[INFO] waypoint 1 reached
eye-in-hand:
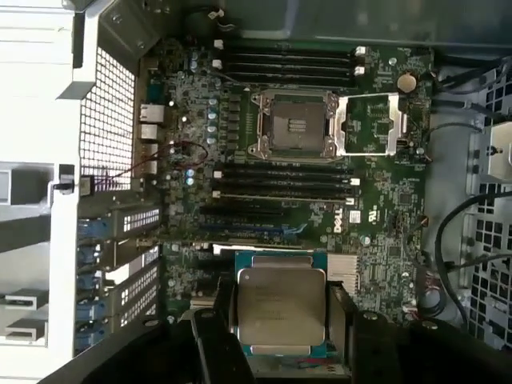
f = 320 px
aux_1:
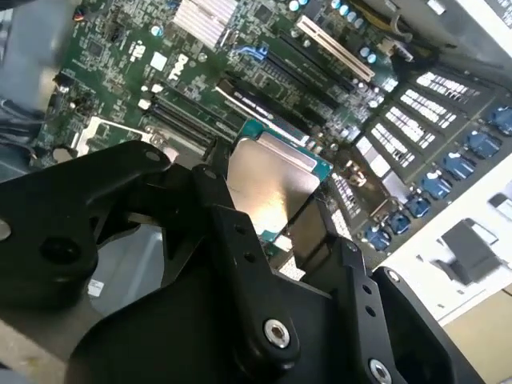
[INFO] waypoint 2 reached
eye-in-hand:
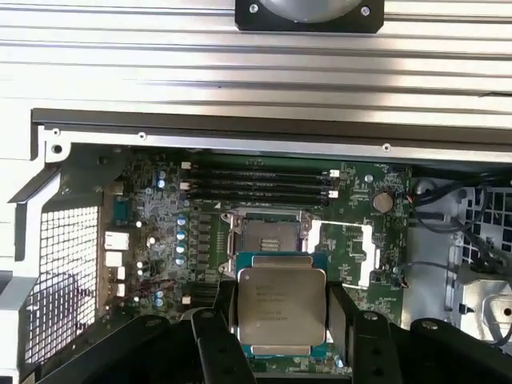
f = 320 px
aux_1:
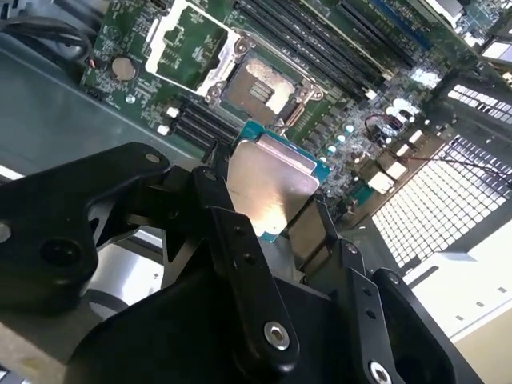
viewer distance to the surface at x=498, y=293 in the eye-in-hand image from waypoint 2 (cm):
24.7
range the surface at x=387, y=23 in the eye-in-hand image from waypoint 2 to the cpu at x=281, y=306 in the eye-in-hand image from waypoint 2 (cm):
15.5
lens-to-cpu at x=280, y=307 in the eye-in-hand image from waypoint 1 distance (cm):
15.5
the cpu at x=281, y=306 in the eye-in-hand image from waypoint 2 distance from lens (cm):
15.4
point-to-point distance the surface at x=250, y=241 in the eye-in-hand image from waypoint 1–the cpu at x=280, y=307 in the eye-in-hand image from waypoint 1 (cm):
13.5
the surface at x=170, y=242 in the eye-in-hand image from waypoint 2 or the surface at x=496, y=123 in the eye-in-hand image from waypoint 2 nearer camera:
surface at x=496, y=123 in the eye-in-hand image from waypoint 2
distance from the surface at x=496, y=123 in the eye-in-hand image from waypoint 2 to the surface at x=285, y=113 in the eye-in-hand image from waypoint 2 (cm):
11.3
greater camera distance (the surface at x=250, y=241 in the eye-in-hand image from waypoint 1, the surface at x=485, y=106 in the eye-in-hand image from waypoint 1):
surface at x=485, y=106 in the eye-in-hand image from waypoint 1
